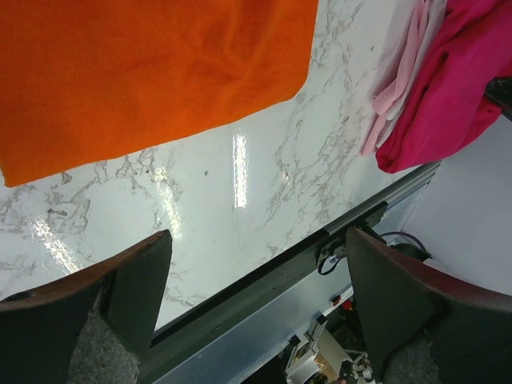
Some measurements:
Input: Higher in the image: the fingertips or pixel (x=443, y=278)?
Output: The fingertips
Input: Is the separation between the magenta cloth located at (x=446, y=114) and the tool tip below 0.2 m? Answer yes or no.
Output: No
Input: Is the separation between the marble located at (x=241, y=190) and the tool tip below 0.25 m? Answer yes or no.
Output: Yes
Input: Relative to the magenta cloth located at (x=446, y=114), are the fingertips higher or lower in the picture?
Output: Lower
